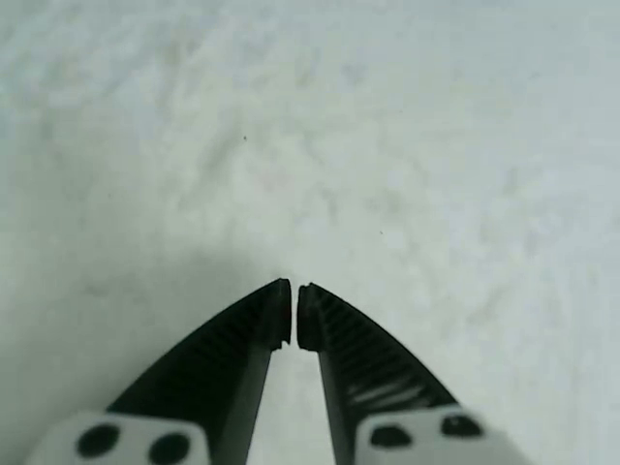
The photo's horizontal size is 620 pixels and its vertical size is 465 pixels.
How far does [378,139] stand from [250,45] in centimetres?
7.3

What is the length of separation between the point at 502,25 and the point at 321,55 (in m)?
0.100

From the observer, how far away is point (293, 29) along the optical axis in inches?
8.15

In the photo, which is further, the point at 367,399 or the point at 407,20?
the point at 407,20

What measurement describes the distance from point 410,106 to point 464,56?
44 mm

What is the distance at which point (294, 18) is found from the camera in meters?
0.209

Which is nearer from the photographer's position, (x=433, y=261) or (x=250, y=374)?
(x=250, y=374)

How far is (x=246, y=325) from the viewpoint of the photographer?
11.3cm

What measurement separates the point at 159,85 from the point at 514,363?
0.182m

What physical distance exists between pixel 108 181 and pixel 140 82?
0.155 feet

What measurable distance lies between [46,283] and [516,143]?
0.659 feet

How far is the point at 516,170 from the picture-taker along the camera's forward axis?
0.196 meters

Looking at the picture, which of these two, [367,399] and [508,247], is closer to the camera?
[367,399]

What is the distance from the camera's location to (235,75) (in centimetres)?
19.3

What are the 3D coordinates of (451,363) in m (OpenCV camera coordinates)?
(0.048, 0.049, 0.163)

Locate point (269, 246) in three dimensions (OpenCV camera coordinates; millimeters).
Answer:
(-20, 5, 169)

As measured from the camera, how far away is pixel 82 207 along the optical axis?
16.4 cm

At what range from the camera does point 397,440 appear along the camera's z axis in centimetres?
7.3

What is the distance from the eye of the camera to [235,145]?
0.182m

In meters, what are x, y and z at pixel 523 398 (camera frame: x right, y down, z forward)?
(0.074, 0.061, 0.162)

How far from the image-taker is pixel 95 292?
154mm
